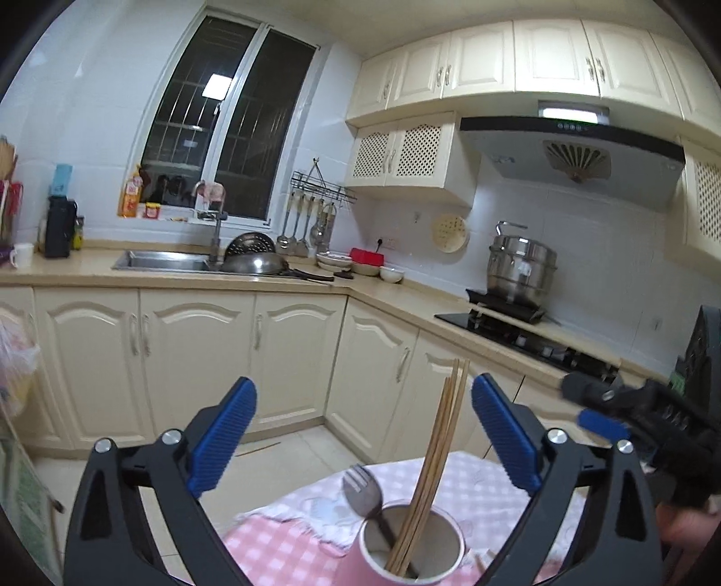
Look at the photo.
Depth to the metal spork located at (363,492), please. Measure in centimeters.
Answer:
16.0
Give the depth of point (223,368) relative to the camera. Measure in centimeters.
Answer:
93.5
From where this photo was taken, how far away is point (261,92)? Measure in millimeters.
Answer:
1208
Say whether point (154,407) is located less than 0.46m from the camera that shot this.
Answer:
No
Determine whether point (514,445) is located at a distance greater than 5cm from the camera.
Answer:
Yes
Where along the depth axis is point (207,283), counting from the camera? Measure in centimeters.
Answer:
81.0
